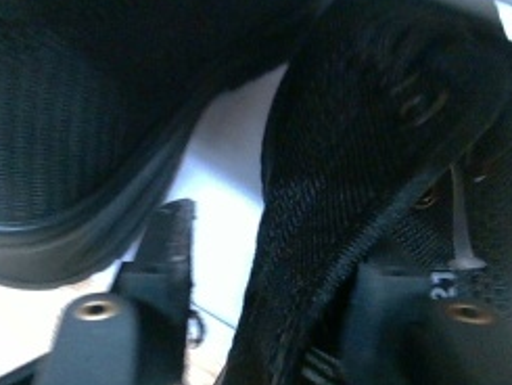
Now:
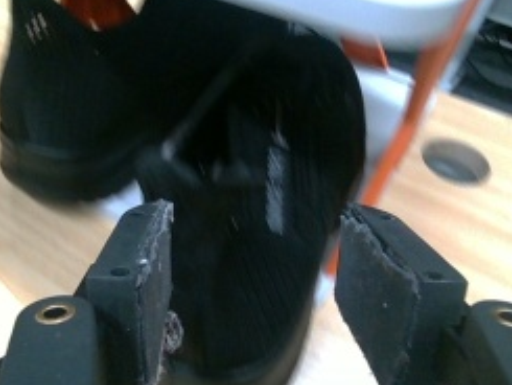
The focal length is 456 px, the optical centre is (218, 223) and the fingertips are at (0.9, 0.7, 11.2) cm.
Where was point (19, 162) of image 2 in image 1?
out of view
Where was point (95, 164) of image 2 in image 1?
[80, 227]
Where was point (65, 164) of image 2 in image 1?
[26, 239]
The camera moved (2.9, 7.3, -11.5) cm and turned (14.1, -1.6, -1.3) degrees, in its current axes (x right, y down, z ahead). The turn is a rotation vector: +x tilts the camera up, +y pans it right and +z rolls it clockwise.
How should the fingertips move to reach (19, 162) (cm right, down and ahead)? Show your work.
Same point in image 1: out of view, so can't triangulate
Estimated depth ≈ 25.6 cm
Right of the camera = (x − centre x) × depth ÷ focal length = (19 − 218) × 25.6 ÷ 456 = -11.2 cm
Down from the camera = (y − centre y) × depth ÷ focal length = (162 − 223) × 25.6 ÷ 456 = -3.4 cm
From the fingertips = (right, down, depth) − fingertips = (-11.2, -3.4, 25.6) − (0.9, 0.7, 11.2) = (-12.1, -4.1, 14.4) cm
If I closed now, would that point be between the fingertips? no
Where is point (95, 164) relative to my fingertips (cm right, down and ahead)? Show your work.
Same point in image 1: (80, 227)
Lens distortion: small
Corrected for the turn = (80, 227) rotated by (-14.1, 1.6, 1.3) degrees = (88, 338)
Disparity in y = 338 − 164 = 174 px
Pixels from centre = 338 − 223 = 115 px
Depth = (focal length × move down − pixels from centre × move ahead) ÷ disparity = (456 × 7.3 − 115 × (-11.5)) ÷ 174 = (3328.8 − (-1322.5)) ÷ 174 = 4651.3 ÷ 174 = 26.7 cm
Right of the camera = (x − centre x) × depth ÷ focal length = (95 − 218) × 26.7 ÷ 456 = -7.2 cm
Down from the camera = (y − centre y) × depth ÷ focal length = (164 − 223) × 26.7 ÷ 456 = -3.5 cm
From the fingertips = (right, down, depth) − fingertips = (-7.2, -3.5, 26.7) − (0.9, 0.7, 11.2) = (-8.1, -4.2, 15.5) cm
If I closed now, would that point be between the fingertips? no
